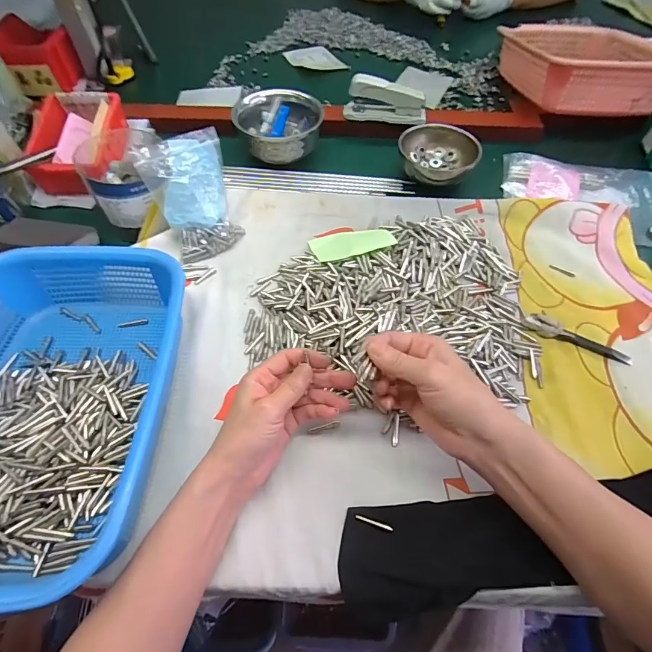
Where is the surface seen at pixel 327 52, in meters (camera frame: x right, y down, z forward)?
(0.003, -0.540, 0.773)

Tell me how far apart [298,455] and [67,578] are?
0.17 m

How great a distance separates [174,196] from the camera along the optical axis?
436 mm

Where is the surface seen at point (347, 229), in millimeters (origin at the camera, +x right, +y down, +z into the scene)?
(28, -123, 500)

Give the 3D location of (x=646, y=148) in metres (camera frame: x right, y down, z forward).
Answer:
(0.490, -0.271, 0.599)

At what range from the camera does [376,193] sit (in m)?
0.54

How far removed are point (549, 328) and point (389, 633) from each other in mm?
680

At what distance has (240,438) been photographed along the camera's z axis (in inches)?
11.33

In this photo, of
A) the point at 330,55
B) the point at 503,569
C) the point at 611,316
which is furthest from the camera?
the point at 330,55

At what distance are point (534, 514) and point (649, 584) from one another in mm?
66

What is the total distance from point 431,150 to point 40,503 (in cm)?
60.4

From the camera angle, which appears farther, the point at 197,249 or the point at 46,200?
the point at 46,200

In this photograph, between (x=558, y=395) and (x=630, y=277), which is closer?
(x=558, y=395)

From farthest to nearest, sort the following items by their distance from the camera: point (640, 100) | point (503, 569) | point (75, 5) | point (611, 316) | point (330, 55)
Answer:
point (330, 55), point (75, 5), point (640, 100), point (611, 316), point (503, 569)

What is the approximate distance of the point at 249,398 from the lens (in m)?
0.31

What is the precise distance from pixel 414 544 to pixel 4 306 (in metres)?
0.43

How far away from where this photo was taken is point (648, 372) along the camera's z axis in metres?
0.38

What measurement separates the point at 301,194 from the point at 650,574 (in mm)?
493

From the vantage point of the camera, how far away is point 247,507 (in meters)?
0.31

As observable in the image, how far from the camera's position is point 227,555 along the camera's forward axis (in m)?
0.30

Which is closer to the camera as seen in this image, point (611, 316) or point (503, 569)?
point (503, 569)

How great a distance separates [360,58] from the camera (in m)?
0.77

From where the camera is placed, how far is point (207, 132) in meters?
0.44
